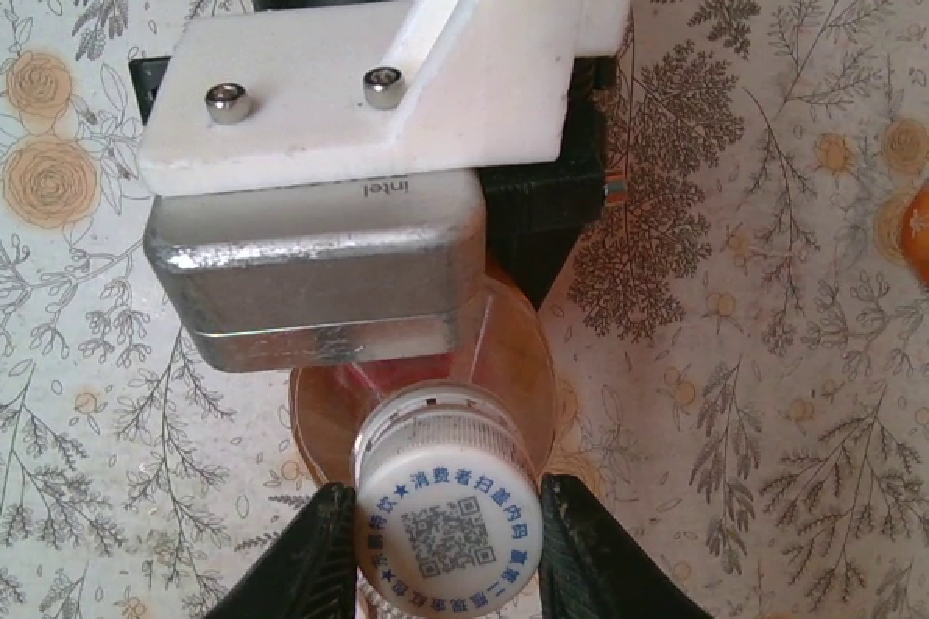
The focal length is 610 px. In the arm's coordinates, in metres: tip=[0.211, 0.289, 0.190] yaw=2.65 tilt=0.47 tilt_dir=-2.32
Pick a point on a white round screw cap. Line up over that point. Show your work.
White round screw cap: pixel (446, 530)
Going straight down, the gripper lands at: (445, 508)
Offset right in the image ~ 0.000 m
Offset up in the image ~ -0.001 m
Image right, in the arm's axes = (cos(yaw), sin(yaw)) = (cos(2.65), sin(2.65)) = (-0.882, 0.472)
Image up, in the arm's axes = (-sin(yaw), cos(yaw)) = (-0.472, -0.882)
Move = offset right * image right + offset up * image up = 0.000 * (-0.882, 0.472) + (-0.001) * (-0.472, -0.882) = (0.000, 0.001) m
New position = tip + move = (0.211, 0.289) + (0.000, 0.001) = (0.211, 0.290) m
Length of the move = sqrt(0.000**2 + 0.001**2) = 0.001 m
Lined up to begin with (within 0.02 m)? 0.001 < 0.02, so yes
